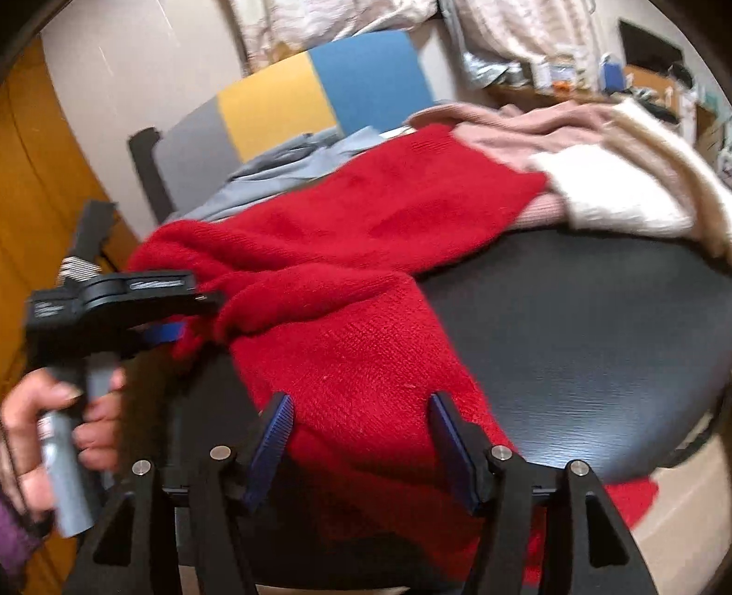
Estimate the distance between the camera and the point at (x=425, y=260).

about 211 millimeters

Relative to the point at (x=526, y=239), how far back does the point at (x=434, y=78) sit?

about 734 millimeters

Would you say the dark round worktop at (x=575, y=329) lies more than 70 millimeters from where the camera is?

yes

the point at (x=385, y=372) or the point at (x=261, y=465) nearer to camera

the point at (x=261, y=465)

